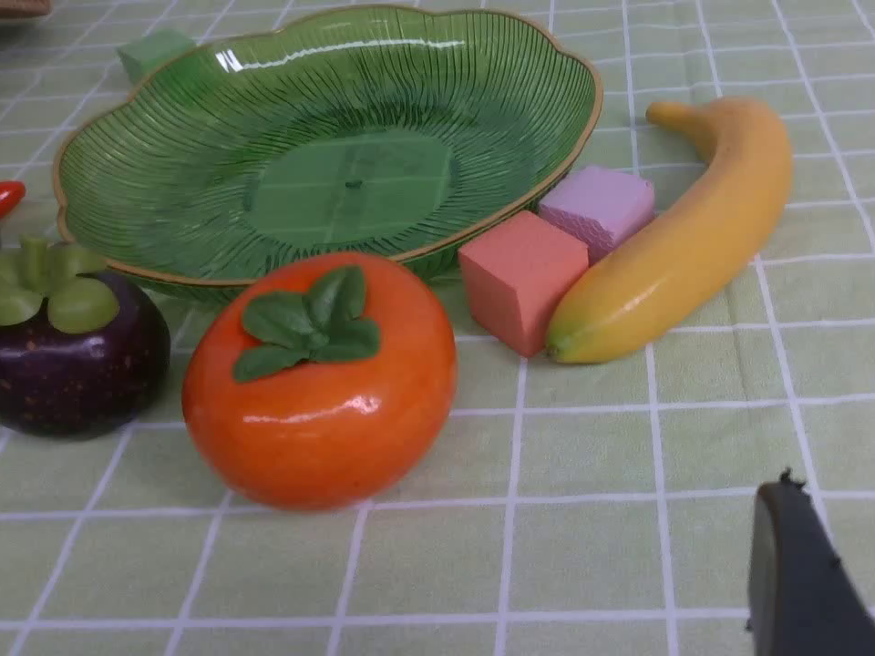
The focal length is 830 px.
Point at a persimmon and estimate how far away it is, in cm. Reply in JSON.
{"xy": [321, 382], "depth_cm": 23.2}
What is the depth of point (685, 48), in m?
0.486
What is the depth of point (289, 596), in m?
0.245
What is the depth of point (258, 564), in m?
0.254
